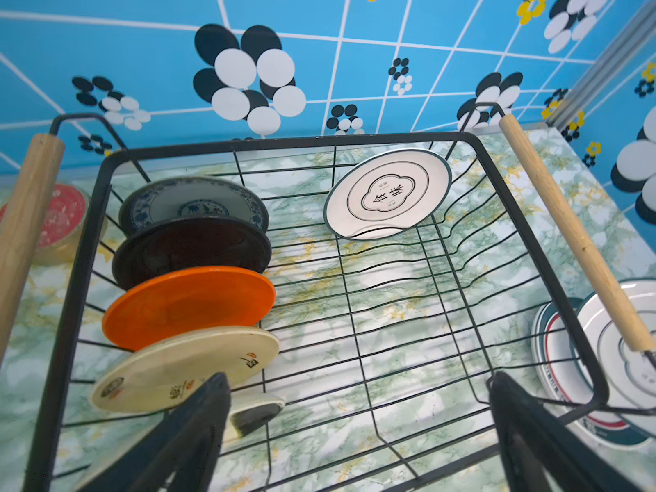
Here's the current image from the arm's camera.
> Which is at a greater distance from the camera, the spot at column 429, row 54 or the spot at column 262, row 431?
The spot at column 429, row 54 is the farther one.
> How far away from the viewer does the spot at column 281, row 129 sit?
I'd say 507 millimetres.
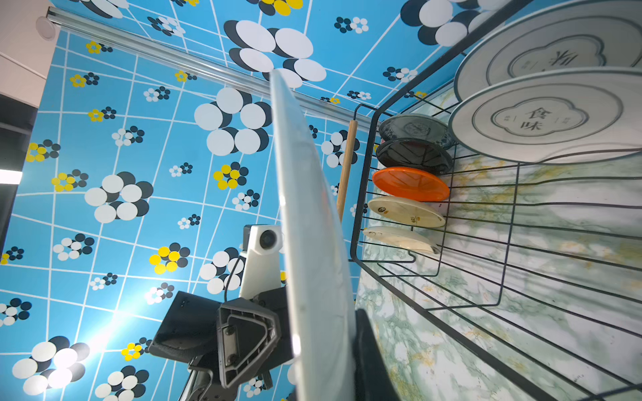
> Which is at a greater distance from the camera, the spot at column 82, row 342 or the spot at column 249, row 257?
The spot at column 82, row 342 is the farther one.
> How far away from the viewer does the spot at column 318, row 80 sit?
I'd say 657 millimetres.
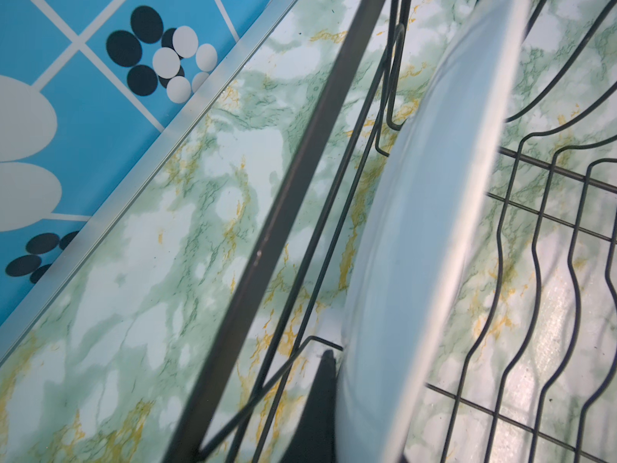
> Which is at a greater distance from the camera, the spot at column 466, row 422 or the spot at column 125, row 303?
The spot at column 125, row 303 is the farther one.
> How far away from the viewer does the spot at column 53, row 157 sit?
I'd say 225 millimetres.
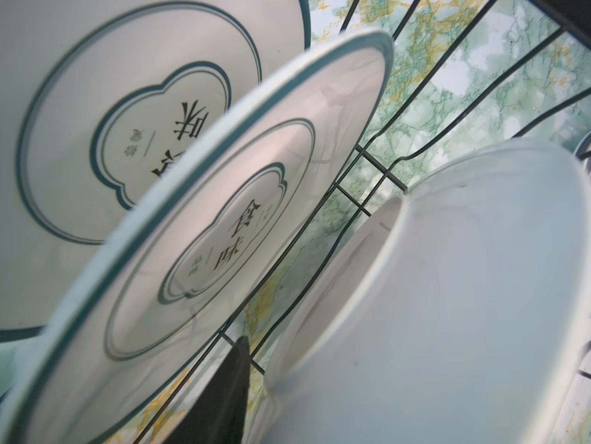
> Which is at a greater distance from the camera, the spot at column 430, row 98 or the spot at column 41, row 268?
The spot at column 430, row 98 is the farther one.
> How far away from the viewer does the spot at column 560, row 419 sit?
I'd say 213 millimetres.
